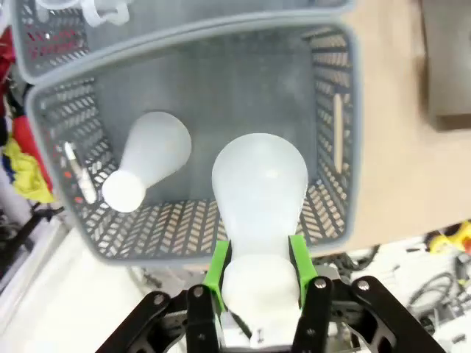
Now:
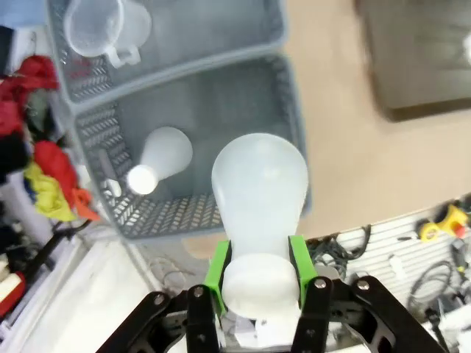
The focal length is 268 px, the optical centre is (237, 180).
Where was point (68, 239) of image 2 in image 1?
[47, 220]
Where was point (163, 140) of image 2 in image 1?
[153, 131]
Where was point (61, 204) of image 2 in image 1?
[40, 185]
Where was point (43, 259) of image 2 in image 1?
[22, 240]
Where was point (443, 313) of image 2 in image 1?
[438, 323]
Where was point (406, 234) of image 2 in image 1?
[415, 245]
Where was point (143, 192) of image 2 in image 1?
[122, 209]
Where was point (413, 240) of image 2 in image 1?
[422, 251]
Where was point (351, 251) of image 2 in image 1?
[357, 261]
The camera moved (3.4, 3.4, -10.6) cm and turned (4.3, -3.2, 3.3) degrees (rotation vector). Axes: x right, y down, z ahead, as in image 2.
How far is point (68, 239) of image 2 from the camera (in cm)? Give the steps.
Match in image 1: (47, 220)
Lens distortion: too large to triangulate
Estimated depth ≈ 170.5 cm
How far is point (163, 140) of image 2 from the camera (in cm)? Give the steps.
Match in image 1: (153, 131)
Lens distortion: small
Without the rotation = (153, 131) rotated by (-4.3, 3.2, -3.3) degrees = (168, 156)
Disparity in y = 156 - 140 = 16 px
Pixels from centre = 156 - 180 = -24 px
Depth = (focal length · move down - pixels from centre · move ahead) / disparity = (268 · 3.4 - (-24) · (-10.6)) / 16 = (911.2 - 254.4) / 16 = 656.8 / 16 = 41.0 cm
